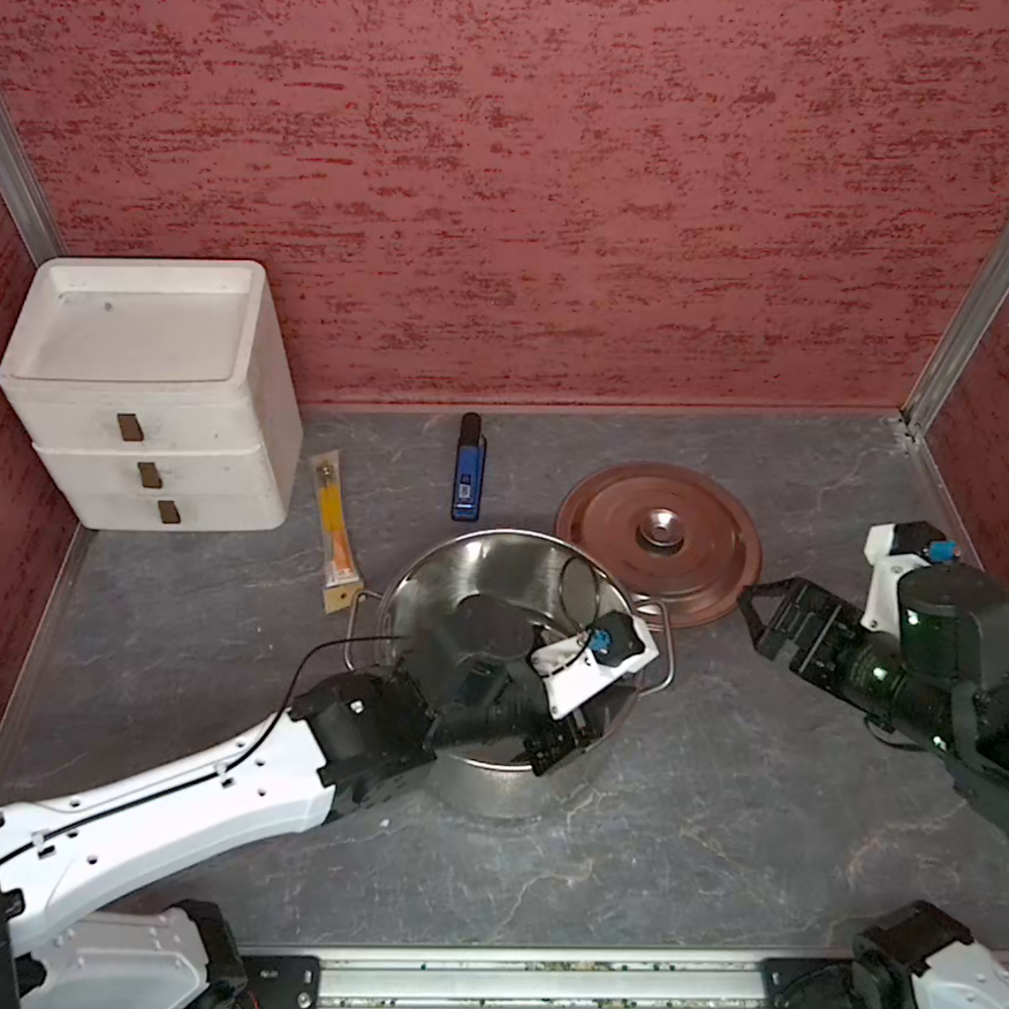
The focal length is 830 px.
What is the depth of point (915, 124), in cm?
93.4
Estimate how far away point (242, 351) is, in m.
0.934
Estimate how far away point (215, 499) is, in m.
1.048
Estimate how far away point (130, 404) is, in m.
0.917
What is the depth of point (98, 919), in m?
0.558
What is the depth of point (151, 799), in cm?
46.5
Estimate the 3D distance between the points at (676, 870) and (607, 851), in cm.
6.9
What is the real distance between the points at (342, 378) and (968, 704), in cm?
93.3
